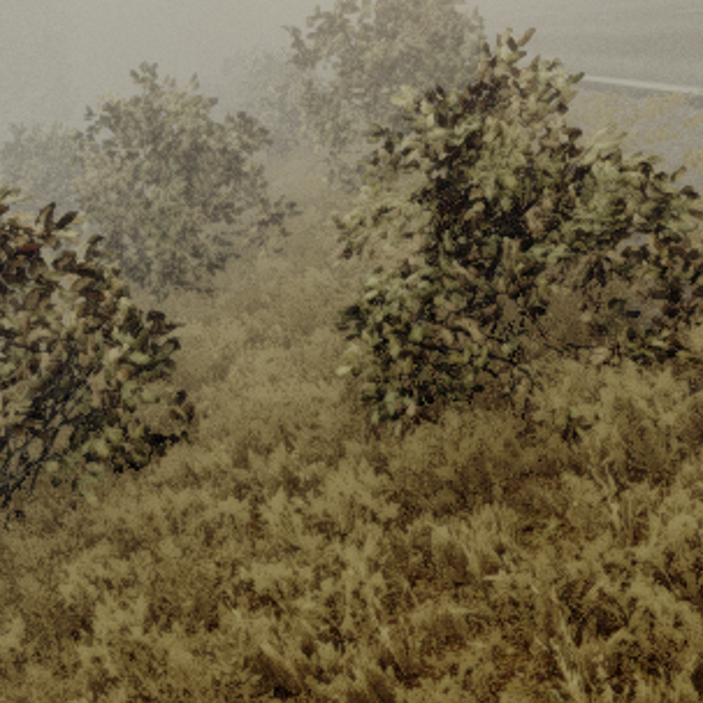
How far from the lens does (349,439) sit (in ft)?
19.5

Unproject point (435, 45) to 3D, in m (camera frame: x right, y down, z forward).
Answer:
(1.14, -4.77, 12.60)

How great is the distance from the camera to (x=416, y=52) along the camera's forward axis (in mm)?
12891

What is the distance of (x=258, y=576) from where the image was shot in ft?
14.5

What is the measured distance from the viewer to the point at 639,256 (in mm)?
5609

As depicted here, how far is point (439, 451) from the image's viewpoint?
5211 mm

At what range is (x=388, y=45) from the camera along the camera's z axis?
12222mm

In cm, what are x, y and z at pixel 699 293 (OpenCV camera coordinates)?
(233, -37, 586)

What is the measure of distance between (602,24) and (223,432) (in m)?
22.8

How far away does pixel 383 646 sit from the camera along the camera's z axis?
3.92m

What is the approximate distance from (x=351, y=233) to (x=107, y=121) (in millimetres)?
6959

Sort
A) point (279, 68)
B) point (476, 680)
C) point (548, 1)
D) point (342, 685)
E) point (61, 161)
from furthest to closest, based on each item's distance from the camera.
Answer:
point (548, 1) → point (279, 68) → point (61, 161) → point (342, 685) → point (476, 680)

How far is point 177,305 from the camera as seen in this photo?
35.0 ft

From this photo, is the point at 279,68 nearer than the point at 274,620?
No

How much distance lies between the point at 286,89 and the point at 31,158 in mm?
7667

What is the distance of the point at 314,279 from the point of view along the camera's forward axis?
29.5 feet

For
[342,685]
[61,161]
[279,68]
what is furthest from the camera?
[279,68]

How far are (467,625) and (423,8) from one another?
10685mm

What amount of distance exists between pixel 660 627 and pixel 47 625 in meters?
3.53

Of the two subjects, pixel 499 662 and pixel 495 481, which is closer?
pixel 499 662

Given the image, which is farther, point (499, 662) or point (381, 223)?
point (381, 223)

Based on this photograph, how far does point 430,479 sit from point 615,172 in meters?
2.24
